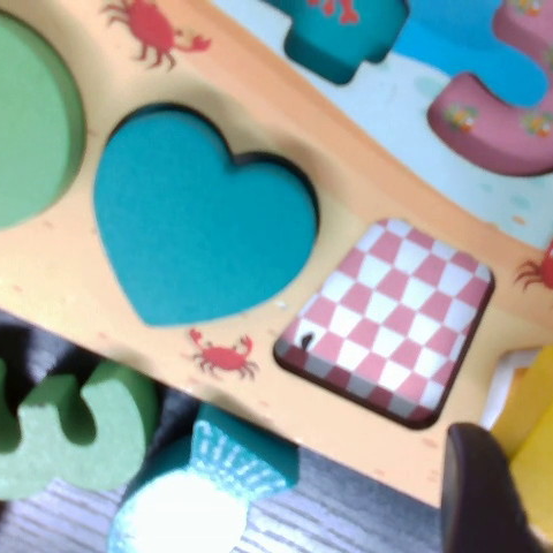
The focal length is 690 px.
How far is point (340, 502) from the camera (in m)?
0.147
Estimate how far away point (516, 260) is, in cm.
12.3
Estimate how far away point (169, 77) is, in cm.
11.2
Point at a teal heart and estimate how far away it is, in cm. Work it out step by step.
Location: (207, 230)
Endpoints: (173, 108), (238, 312)
Apparent size = √((238 - 173)² + (312 - 108)²) = 214 px
True size ≈ 3.5 cm
Depth = focal length · true size / apparent size = 690 · 3.5 / 214 = 11.3 cm
